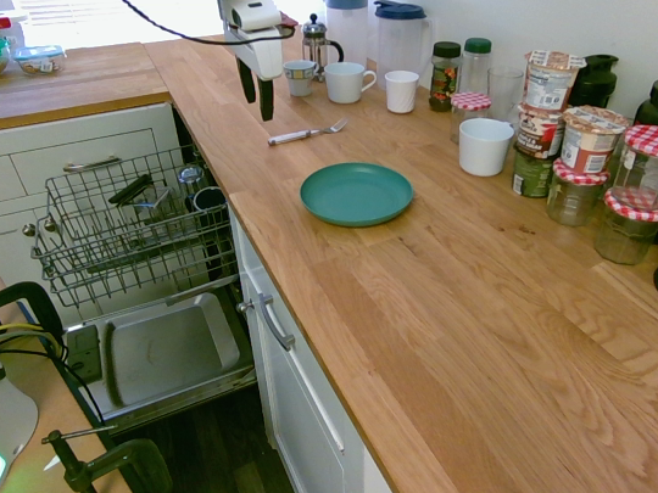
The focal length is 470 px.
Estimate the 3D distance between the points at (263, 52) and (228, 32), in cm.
16.6
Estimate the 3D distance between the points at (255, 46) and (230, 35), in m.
0.15
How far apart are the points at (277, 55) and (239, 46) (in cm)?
11.3
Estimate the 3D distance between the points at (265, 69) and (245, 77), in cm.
15.4
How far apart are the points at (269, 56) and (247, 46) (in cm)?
5.9
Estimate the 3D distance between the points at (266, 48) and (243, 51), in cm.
9.4
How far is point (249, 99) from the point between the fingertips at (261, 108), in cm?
4.2
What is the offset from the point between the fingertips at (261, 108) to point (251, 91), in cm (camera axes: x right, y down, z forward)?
-2.2, -3.6, 1.5
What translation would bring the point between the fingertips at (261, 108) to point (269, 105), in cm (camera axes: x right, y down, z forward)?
2.6, 0.4, -5.4
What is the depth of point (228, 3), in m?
0.73
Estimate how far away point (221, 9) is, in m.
0.75
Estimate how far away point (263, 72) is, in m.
0.75
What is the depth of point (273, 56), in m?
0.74
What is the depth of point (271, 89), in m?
0.82
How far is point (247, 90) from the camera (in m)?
0.90
